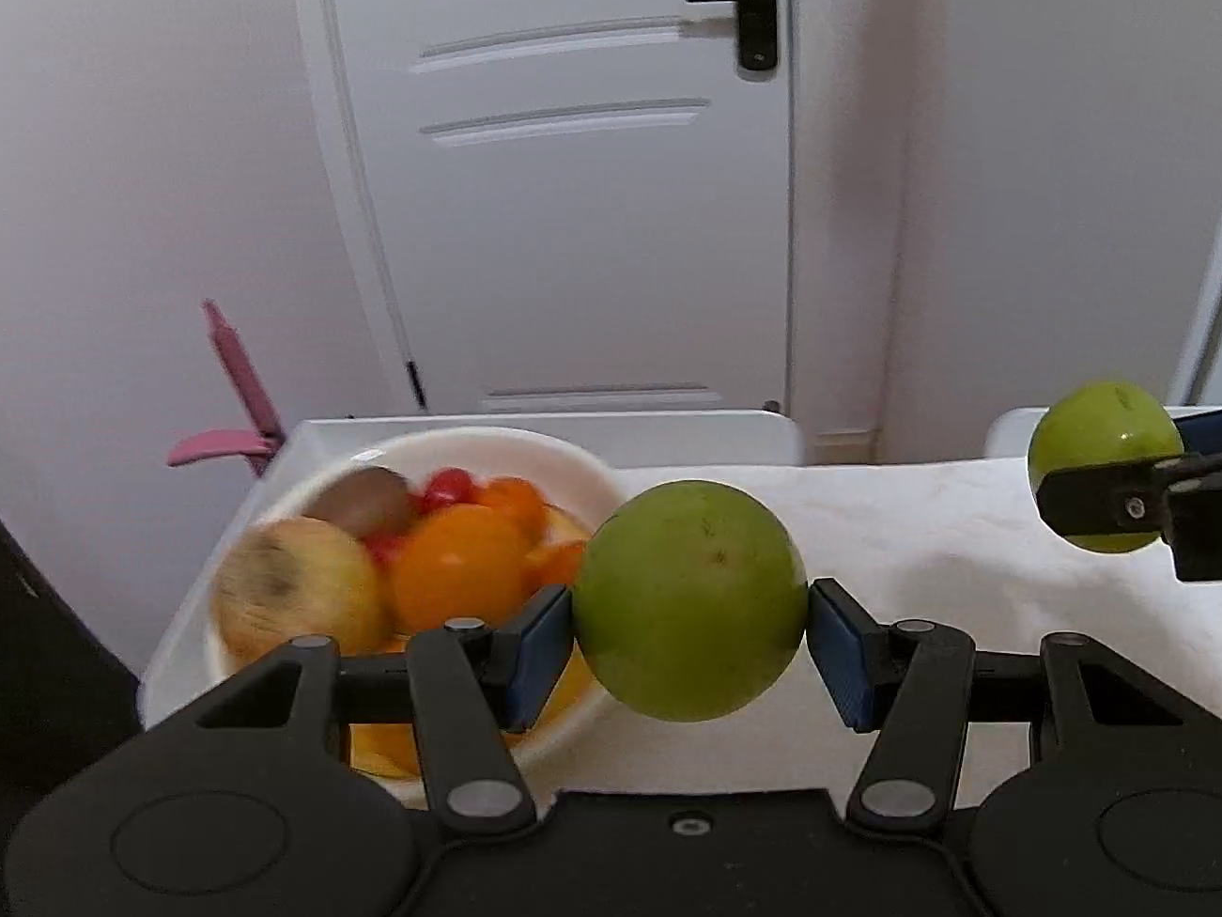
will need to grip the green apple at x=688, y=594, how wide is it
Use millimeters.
46 millimeters
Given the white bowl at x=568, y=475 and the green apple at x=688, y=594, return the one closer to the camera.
the green apple
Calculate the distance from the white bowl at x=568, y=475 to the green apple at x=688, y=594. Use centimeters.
21.0 centimeters
